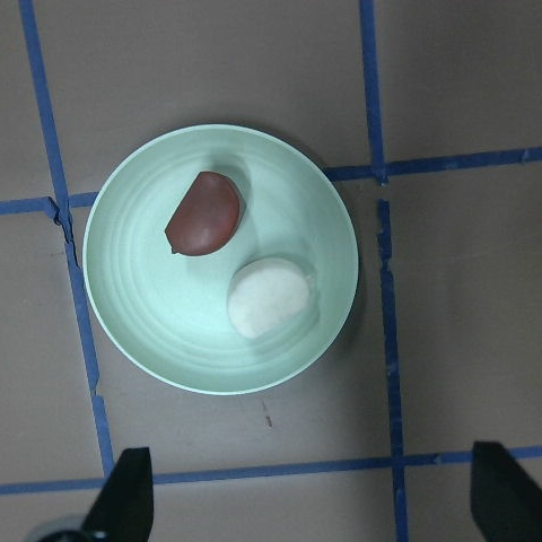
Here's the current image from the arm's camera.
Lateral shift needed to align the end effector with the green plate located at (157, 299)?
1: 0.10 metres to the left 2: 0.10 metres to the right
1
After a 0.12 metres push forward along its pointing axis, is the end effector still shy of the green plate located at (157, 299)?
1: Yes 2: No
1
